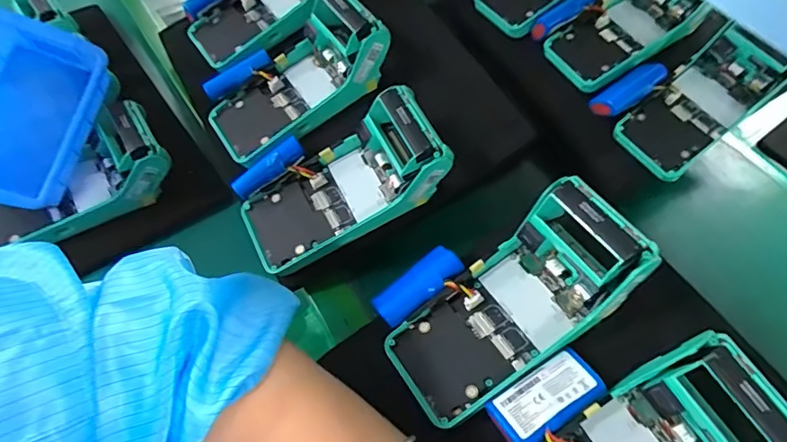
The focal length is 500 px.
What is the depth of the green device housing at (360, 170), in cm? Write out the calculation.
Edges: (261, 263), (432, 125)
Actual span ~ 17.7 cm
Span in the image = sqrt((432 - 261)**2 + (263 - 125)**2) = 220 px
Distance from the camera = focal length * actual span / span in the image = 500 * 17.7 / 220 = 40.2 cm
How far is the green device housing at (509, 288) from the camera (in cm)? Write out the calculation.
Edges: (419, 404), (622, 215)
Actual span ~ 18.3 cm
Span in the image = sqrt((622 - 419)**2 + (404 - 215)**2) = 277 px
Distance from the camera = focal length * actual span / span in the image = 500 * 18.3 / 277 = 33.0 cm
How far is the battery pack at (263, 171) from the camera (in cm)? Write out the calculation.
Edges: (236, 195), (300, 143)
Actual span ~ 6.8 cm
Span in the image = sqrt((300 - 236)**2 + (195 - 143)**2) = 82 px
Distance from the camera = focal length * actual span / span in the image = 500 * 6.8 / 82 = 41.5 cm
